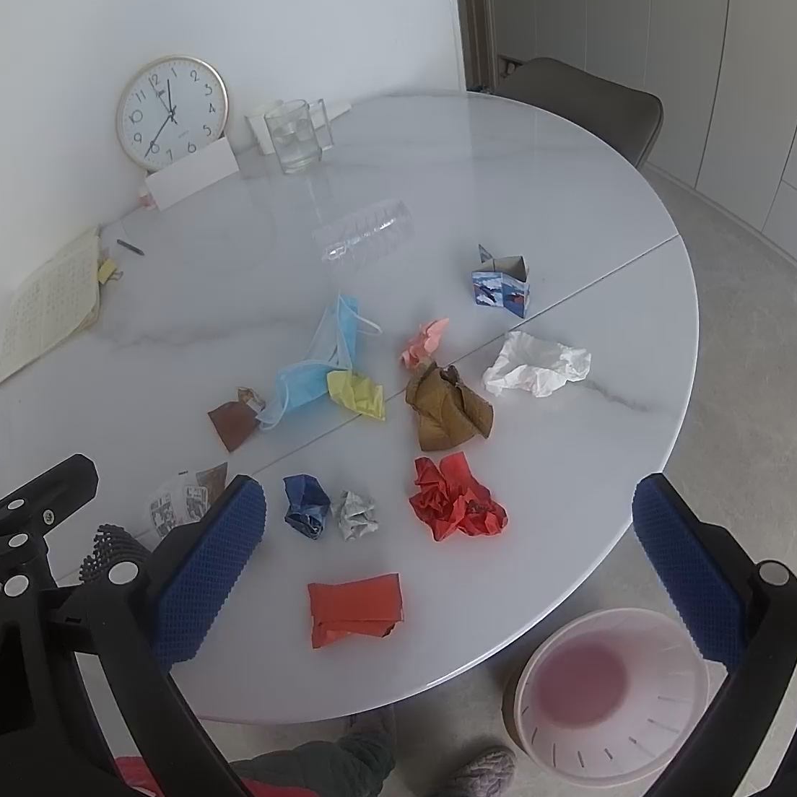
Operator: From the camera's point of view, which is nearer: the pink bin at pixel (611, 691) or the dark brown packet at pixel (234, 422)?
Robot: Depth-wise, of the pink bin at pixel (611, 691) and the dark brown packet at pixel (234, 422), the nearer is the dark brown packet.
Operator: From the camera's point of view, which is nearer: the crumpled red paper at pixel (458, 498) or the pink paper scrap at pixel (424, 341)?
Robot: Depth-wise, of the crumpled red paper at pixel (458, 498) and the pink paper scrap at pixel (424, 341), the nearer is the crumpled red paper.
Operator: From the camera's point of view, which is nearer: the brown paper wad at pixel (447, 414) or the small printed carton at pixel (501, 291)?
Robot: Depth-wise, of the brown paper wad at pixel (447, 414) and the small printed carton at pixel (501, 291), the nearer is the brown paper wad.
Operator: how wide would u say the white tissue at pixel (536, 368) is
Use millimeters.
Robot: For the white tissue at pixel (536, 368), the width is 91 mm.
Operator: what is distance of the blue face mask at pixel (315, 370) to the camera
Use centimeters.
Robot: The camera is separated from the blue face mask at pixel (315, 370) by 40.8 cm.
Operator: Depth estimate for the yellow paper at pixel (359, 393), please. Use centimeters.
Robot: In this image, the depth of the yellow paper at pixel (359, 393) is roughly 41.3 cm.
